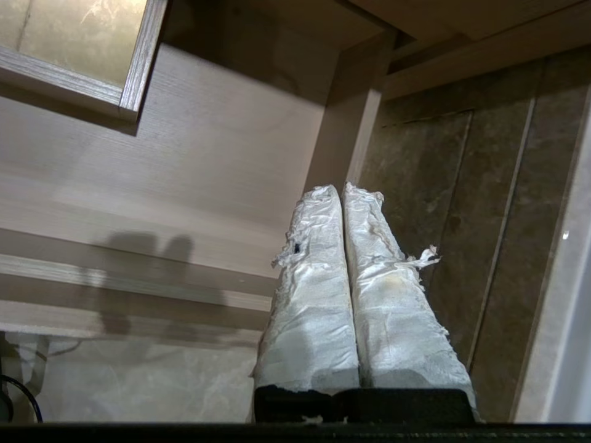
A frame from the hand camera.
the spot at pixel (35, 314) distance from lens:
30.5 centimetres.
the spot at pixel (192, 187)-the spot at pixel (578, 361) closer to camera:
The spot at pixel (578, 361).
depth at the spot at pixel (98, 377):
73.5 centimetres.
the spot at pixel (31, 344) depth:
68.4 centimetres.
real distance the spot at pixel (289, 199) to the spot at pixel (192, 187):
13.6 centimetres.
